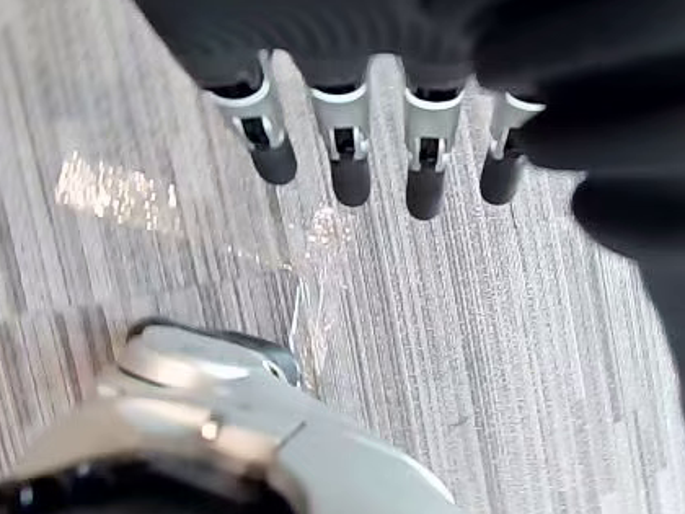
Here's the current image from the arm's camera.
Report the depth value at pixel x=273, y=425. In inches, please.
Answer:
That's 10.5 inches.
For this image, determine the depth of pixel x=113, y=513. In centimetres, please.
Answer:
It's roughly 21.7 centimetres from the lens.
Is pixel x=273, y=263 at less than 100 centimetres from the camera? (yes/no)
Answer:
Yes
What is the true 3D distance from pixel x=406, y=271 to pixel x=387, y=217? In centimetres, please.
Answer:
Best guess: 7.4 centimetres.
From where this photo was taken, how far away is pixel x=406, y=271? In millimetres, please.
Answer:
Close to 622 millimetres.
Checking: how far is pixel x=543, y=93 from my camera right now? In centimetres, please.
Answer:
Roughly 6.9 centimetres from the viewpoint.
